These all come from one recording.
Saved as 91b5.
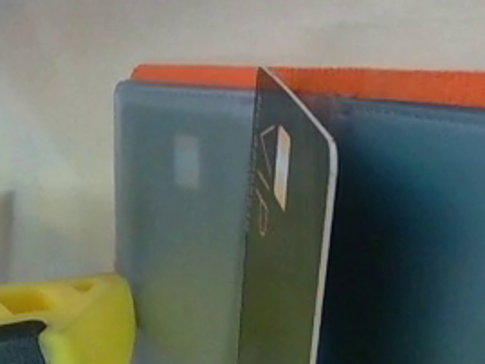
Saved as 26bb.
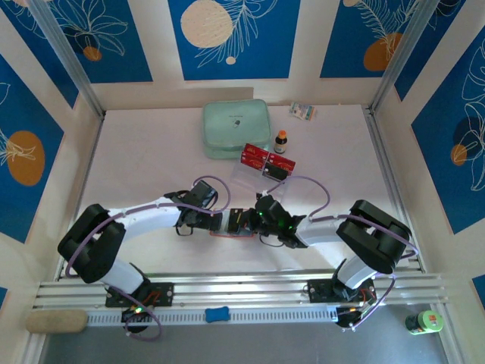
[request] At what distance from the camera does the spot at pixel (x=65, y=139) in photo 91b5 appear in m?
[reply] 0.209
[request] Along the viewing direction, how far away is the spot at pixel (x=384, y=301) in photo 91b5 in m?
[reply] 0.099
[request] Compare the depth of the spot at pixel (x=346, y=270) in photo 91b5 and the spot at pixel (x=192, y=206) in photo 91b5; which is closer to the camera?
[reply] spot at pixel (x=346, y=270) in photo 91b5
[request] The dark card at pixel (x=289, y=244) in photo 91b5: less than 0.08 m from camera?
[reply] no
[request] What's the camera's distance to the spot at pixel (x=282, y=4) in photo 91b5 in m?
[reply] 0.132
